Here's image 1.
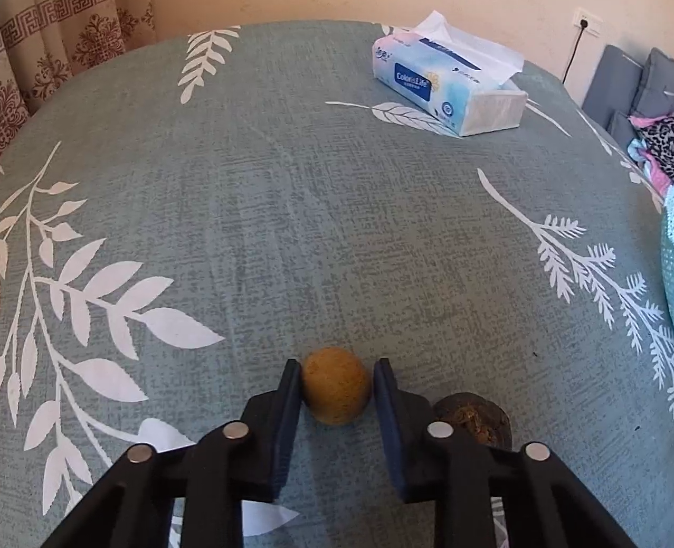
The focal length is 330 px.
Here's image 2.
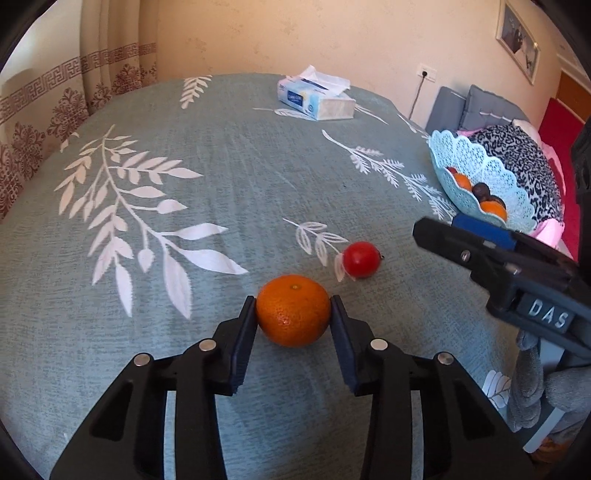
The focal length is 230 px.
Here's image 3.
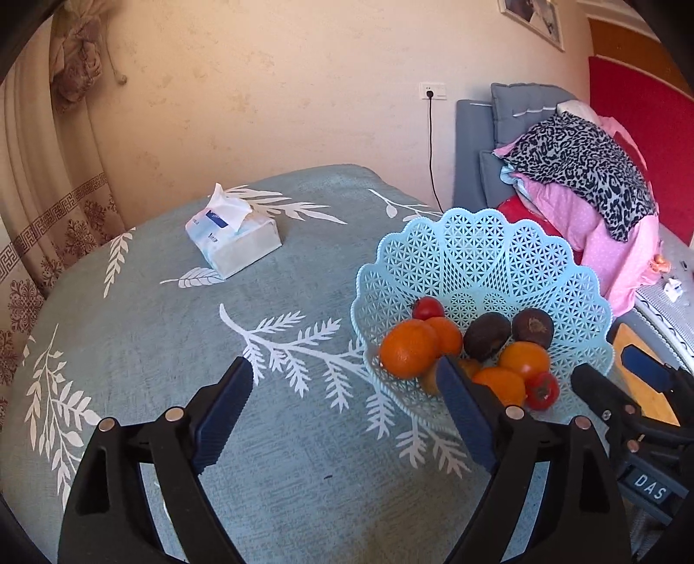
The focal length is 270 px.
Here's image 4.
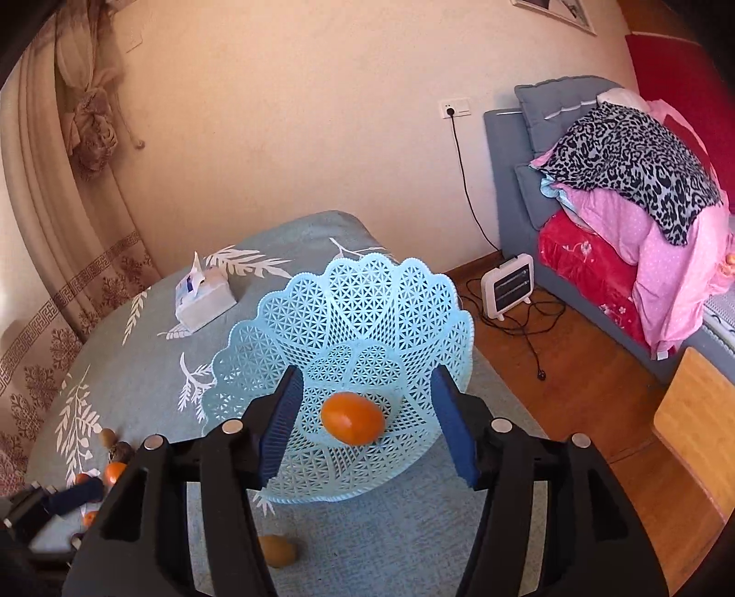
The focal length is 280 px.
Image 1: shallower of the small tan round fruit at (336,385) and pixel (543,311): small tan round fruit at (336,385)
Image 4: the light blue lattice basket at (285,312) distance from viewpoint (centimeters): 27.6
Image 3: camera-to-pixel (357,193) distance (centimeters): 43.1
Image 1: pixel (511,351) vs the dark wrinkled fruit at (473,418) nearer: dark wrinkled fruit at (473,418)
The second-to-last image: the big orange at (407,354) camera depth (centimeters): 15.2
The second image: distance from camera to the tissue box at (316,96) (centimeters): 30.5
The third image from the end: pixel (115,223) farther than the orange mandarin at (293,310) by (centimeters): 5.7
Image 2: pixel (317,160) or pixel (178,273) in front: pixel (178,273)
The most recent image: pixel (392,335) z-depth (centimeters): 24.5
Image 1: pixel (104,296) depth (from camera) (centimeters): 13.6
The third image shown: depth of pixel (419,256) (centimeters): 24.6
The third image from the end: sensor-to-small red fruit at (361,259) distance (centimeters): 15.2
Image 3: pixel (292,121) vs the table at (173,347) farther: pixel (292,121)
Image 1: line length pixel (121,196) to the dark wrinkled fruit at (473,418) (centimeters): 22.5
